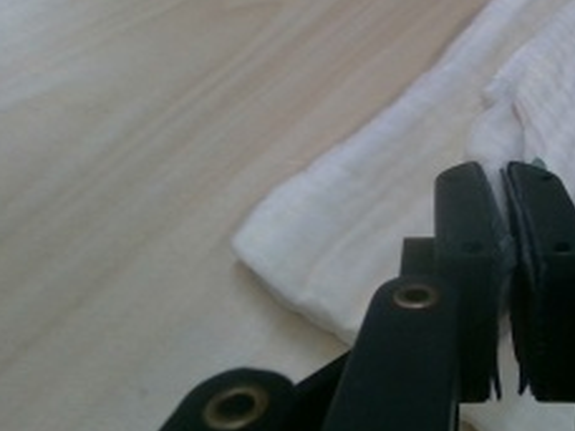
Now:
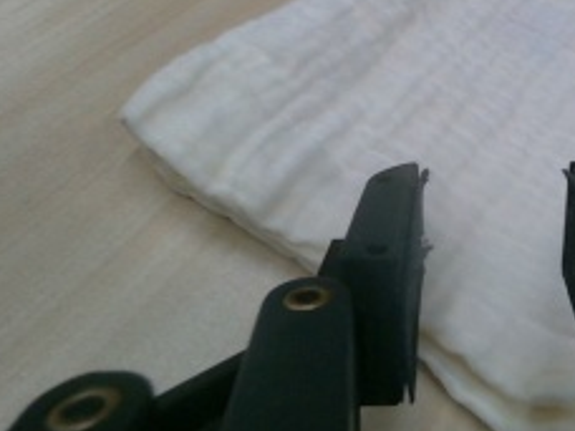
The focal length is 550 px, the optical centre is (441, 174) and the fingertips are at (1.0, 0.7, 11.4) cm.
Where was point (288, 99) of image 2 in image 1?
[367, 209]
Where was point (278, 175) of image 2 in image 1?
[357, 278]
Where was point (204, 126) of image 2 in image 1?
[292, 240]
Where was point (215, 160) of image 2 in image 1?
[302, 270]
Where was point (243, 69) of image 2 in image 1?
[325, 185]
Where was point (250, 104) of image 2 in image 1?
[333, 217]
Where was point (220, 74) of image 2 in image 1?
[306, 192]
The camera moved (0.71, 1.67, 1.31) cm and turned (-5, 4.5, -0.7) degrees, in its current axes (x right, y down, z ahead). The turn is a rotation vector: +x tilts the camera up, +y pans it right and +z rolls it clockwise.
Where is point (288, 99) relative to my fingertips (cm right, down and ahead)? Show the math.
Match in image 1: (367, 209)
Lens distortion: small
Without the rotation = (367, 209) rotated by (5, -4.5, 0.7) degrees = (322, 160)
Shift in y = 160 - 99 = 61 px
Pixels from centre = 160 - 174 = -14 px
Depth = (focal length · move down - pixels from centre · move ahead) / shift = (550 · 1.67 - (-14) · 1.31) / 61 = (918.5 - (-18.34)) / 61 = 936.84 / 61 = 15.4 cm
Right of the camera = (x - centre x) · depth / focal length = (288 - 441) · 15.4 / 550 = -4.3 cm
Down from the camera = (y - centre y) · depth / focal length = (99 - 174) · 15.4 / 550 = -2.1 cm
Offset = (right, down, depth) - fingertips = (-4.3, -2.1, 15.4) - (1.0, 0.7, 11.4) = (-5.3, -2.8, 4.0) cm
If I closed now, would that point be between the fingertips? no
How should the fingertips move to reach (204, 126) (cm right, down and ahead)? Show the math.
Match in image 1: (292, 240)
Lens distortion: small
Without the rotation = (292, 240) rotated by (5, -4.5, 0.7) degrees = (245, 191)
Shift in y = 191 - 126 = 65 px
Pixels from centre = 191 - 174 = 17 px
Depth = (focal length · move down - pixels from centre · move ahead) / shift = (550 · 1.67 - 17 · 1.31) / 65 = (918.5 - 22.27) / 65 = 896.23 / 65 = 13.8 cm
Right of the camera = (x - centre x) · depth / focal length = (204 - 441) · 13.8 / 550 = -5.9 cm
Down from the camera = (y - centre y) · depth / focal length = (126 - 174) · 13.8 / 550 = -1.2 cm
Offset = (right, down, depth) - fingertips = (-5.9, -1.2, 13.8) - (1.0, 0.7, 11.4) = (-6.9, -1.9, 2.4) cm
If I closed now, would that point be between the fingertips? no
